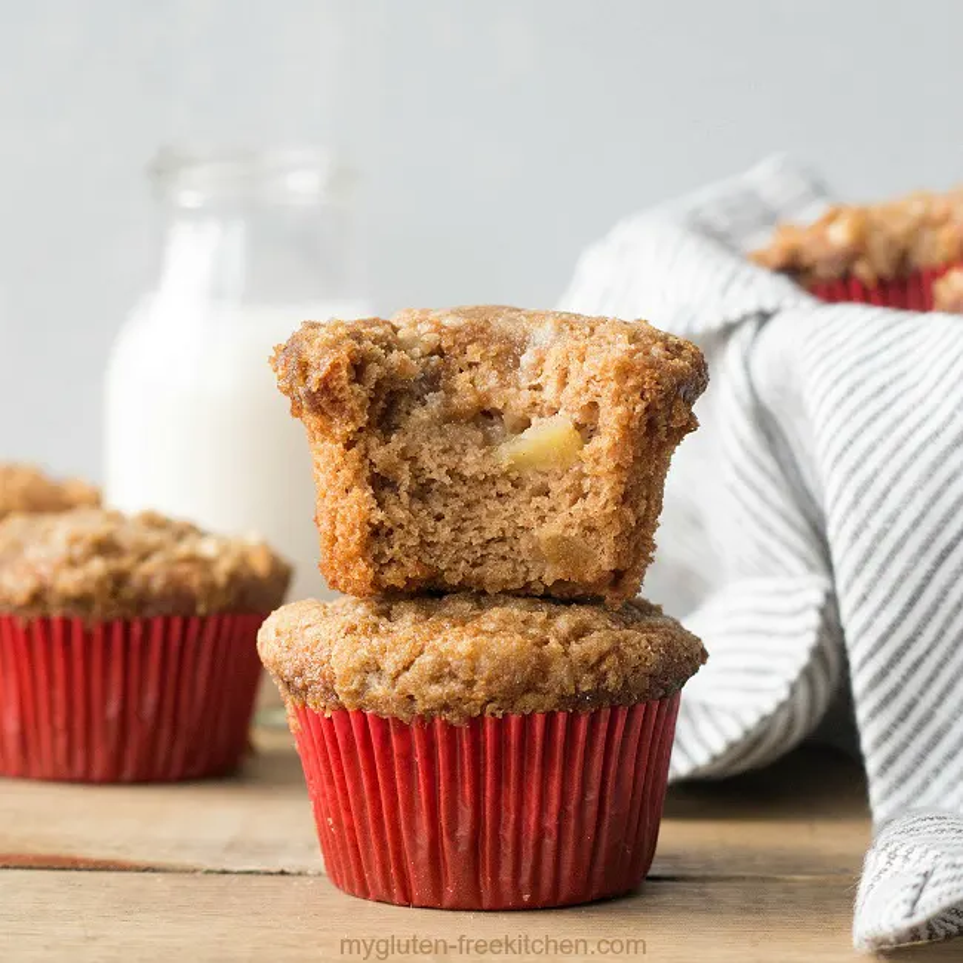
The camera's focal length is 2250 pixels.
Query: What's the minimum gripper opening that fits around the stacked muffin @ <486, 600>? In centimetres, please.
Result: around 7 centimetres
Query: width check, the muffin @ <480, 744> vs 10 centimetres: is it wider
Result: no
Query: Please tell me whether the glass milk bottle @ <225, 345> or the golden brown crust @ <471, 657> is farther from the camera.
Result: the glass milk bottle
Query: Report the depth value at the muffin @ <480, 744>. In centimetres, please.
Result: around 36 centimetres
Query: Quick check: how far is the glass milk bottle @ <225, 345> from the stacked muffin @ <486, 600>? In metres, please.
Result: around 0.20 metres
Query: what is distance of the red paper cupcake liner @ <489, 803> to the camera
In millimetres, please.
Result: around 363 millimetres
